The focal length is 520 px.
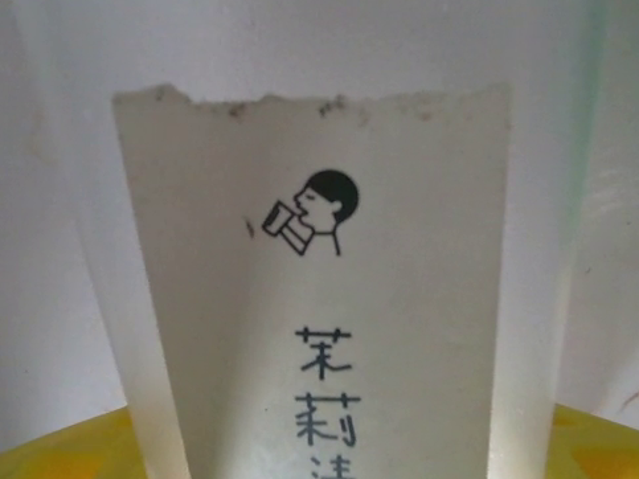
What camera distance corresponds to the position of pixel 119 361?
129 mm

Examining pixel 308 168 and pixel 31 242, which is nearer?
pixel 308 168

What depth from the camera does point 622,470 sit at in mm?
70

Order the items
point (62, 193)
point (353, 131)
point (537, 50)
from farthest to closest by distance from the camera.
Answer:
1. point (62, 193)
2. point (537, 50)
3. point (353, 131)

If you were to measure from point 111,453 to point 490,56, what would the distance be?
0.289 feet

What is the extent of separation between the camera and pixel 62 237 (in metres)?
0.117

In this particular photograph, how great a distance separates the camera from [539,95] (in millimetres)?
93

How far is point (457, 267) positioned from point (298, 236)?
17mm

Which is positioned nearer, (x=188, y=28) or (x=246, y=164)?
(x=246, y=164)

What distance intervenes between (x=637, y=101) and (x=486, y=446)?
0.229ft

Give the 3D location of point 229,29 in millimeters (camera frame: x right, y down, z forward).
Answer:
(-16, -38, 95)

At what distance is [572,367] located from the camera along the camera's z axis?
0.380ft

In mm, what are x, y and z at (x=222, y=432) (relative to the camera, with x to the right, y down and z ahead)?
(-11, 23, 63)

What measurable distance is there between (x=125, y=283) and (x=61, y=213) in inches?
0.80

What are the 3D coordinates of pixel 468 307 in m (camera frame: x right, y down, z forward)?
(0.016, 0.007, 0.055)

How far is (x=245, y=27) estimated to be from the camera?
0.309 feet

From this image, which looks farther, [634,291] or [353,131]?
[634,291]

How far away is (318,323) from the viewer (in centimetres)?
5.7

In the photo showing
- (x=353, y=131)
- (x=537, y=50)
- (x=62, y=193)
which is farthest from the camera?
(x=62, y=193)

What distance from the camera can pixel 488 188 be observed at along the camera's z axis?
51 mm

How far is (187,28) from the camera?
0.313 ft
